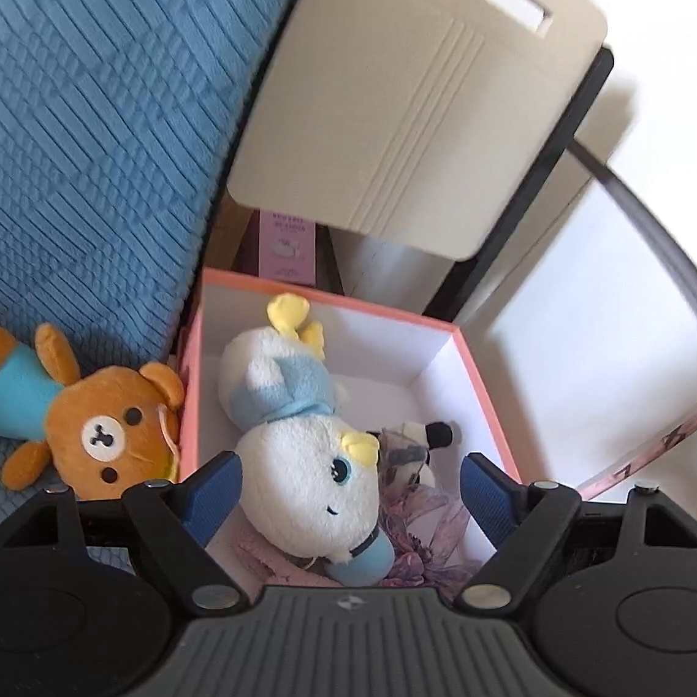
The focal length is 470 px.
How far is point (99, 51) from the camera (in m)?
0.23
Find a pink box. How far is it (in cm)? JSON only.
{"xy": [401, 368], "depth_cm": 58.8}
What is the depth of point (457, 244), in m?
0.50
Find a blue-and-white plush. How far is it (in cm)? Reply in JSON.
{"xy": [309, 495], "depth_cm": 35.0}
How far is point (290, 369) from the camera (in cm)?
41.1
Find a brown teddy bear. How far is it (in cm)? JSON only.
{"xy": [105, 439], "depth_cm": 32.2}
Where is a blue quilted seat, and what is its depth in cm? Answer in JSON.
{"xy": [51, 124], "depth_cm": 25.9}
